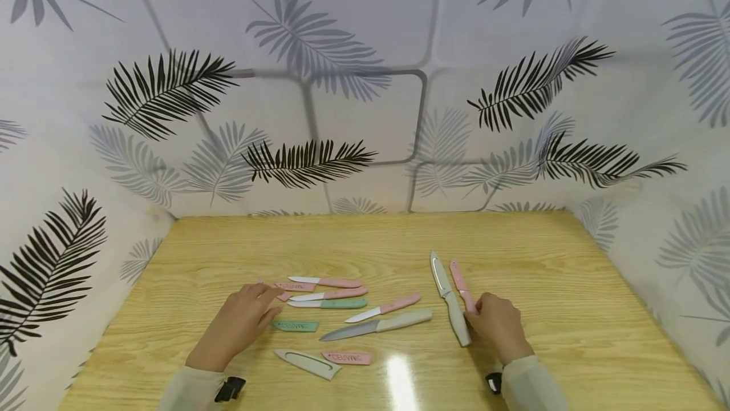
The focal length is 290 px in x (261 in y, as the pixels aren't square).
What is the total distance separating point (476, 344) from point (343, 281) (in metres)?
0.268

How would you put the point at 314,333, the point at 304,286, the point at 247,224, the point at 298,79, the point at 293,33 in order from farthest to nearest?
the point at 247,224, the point at 304,286, the point at 314,333, the point at 298,79, the point at 293,33

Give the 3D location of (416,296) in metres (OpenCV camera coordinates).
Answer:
(0.101, 0.192, 0.567)

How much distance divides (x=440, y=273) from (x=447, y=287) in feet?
0.118

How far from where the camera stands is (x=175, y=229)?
71.6 cm

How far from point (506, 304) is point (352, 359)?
269mm

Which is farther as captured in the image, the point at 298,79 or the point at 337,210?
the point at 337,210

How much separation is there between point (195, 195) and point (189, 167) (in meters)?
0.105

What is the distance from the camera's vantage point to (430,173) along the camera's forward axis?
24.54 inches

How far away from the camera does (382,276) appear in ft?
1.979

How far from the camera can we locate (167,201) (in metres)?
0.668

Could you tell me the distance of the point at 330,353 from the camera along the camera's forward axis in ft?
1.626

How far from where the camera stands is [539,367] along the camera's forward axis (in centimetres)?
38.3

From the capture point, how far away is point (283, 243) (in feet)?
2.219

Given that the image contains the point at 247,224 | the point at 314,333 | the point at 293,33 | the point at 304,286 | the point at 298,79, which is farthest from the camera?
the point at 247,224

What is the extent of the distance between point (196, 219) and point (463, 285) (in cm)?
65.4

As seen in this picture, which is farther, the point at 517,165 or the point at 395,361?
the point at 517,165

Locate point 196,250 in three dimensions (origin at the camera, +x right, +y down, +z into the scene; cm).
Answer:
(-37.8, 11.1, 66.7)

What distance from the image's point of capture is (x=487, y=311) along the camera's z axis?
468 millimetres

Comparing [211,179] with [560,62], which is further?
[211,179]

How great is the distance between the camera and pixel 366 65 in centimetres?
44.1

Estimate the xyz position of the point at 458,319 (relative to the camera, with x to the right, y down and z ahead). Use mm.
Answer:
(169, 224, 527)

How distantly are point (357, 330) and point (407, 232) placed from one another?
0.896ft
